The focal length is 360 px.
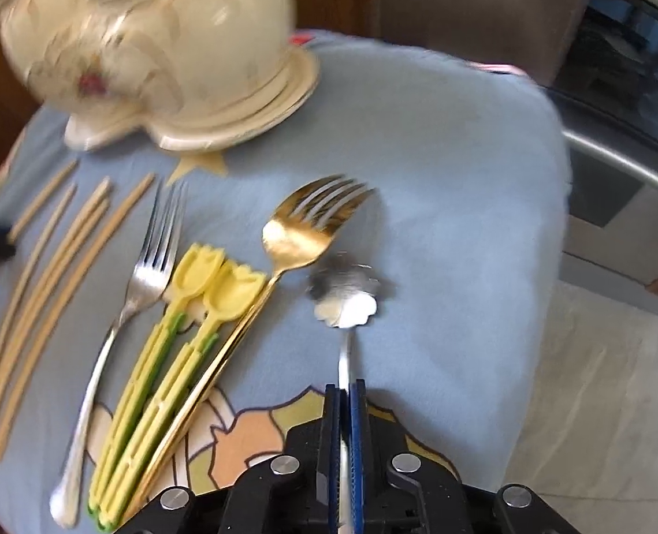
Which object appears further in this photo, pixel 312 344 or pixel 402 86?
pixel 402 86

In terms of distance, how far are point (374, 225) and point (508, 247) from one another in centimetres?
6.0

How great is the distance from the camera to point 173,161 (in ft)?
0.604

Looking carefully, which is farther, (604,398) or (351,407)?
(604,398)

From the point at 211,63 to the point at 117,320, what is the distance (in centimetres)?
12.1

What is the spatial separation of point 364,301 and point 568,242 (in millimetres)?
573

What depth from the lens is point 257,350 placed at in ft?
0.442

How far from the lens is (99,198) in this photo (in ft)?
0.581

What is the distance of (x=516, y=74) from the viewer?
0.678ft

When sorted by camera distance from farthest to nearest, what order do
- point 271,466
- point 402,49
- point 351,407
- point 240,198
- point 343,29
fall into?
point 343,29
point 402,49
point 240,198
point 351,407
point 271,466

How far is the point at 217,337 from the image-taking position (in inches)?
5.28

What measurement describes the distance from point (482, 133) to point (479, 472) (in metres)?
0.163

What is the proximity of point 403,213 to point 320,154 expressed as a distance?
0.052m

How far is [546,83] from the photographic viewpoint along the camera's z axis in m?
0.305

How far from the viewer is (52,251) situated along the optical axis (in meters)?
0.170

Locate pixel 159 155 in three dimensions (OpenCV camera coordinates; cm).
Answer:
(-10.0, -6.8, 18.7)

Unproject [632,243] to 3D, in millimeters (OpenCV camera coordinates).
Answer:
(512, -58, 443)

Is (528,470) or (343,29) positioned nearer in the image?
(343,29)

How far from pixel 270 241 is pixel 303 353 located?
0.045 metres

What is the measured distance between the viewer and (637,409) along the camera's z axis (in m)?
0.509

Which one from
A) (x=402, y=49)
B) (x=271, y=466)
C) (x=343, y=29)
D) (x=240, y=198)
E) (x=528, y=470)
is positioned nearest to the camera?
(x=271, y=466)

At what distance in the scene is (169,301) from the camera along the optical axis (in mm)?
149

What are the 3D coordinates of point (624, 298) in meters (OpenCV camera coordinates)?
(0.655, 0.049, 0.591)
